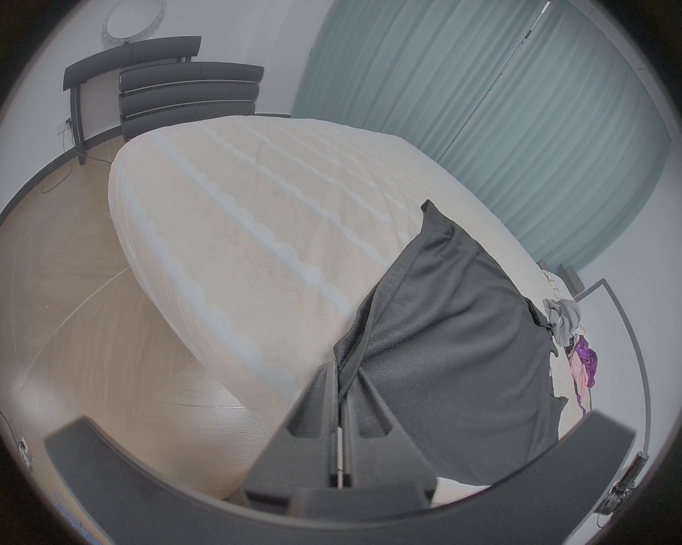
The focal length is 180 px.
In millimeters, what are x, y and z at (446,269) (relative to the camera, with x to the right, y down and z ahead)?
(131, -3, 209)

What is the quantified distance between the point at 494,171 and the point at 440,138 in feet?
1.63

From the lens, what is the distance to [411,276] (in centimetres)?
17.8

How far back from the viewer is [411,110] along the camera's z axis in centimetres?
112.7

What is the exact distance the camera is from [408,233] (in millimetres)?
249

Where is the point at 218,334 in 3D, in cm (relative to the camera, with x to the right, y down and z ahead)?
(-7.9, 4.0, 10.3)

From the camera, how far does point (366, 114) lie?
1323mm

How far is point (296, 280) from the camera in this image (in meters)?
0.14

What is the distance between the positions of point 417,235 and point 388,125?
1626mm

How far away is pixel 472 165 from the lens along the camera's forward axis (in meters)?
1.12

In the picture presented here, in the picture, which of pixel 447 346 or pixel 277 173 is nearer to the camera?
pixel 447 346

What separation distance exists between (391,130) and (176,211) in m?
1.76

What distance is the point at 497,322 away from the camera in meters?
0.19

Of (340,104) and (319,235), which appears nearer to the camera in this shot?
(319,235)

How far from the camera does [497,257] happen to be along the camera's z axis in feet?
1.34

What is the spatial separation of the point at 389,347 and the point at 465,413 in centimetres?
9.7

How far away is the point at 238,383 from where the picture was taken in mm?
99

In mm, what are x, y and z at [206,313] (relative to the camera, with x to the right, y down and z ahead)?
(-90, 28, 105)

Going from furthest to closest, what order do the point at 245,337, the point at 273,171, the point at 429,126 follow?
the point at 429,126
the point at 273,171
the point at 245,337

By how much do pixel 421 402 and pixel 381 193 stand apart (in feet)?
0.94

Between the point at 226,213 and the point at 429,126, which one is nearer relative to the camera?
the point at 226,213

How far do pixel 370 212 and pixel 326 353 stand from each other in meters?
0.19

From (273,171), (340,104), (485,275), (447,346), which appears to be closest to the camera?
(447,346)
